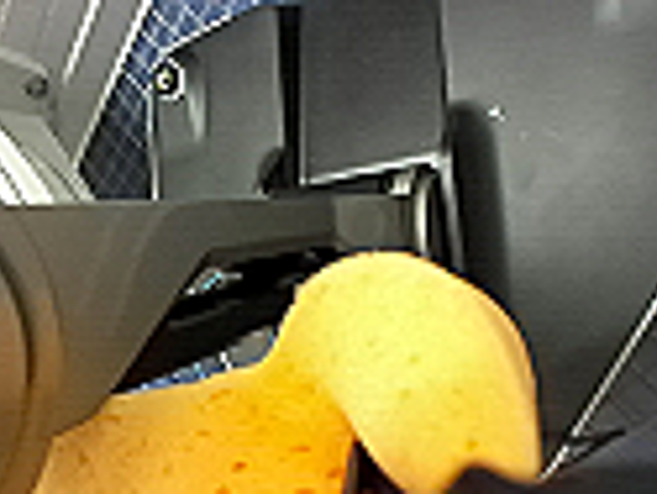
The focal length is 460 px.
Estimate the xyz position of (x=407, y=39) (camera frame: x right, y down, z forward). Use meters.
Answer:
(0.085, -0.222, 0.493)

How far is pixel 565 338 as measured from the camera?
37.9 centimetres

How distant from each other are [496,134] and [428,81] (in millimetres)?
108

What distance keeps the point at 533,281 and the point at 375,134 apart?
225mm

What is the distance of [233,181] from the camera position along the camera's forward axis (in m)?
0.573

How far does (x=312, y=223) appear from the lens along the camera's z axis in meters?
0.271

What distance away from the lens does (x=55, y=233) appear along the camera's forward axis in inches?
5.98

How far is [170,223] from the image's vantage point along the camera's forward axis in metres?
0.189

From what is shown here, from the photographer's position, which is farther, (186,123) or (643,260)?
(186,123)

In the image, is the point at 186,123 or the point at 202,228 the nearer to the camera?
the point at 202,228

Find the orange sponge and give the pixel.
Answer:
[402, 354]

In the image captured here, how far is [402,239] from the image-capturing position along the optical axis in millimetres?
351

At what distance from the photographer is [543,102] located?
1.286 feet

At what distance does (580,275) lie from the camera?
0.375 metres

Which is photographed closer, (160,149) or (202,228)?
(202,228)

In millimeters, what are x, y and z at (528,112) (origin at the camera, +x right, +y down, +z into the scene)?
(173, -116, 398)

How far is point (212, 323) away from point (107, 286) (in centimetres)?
6.9

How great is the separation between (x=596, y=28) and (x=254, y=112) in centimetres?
35.7
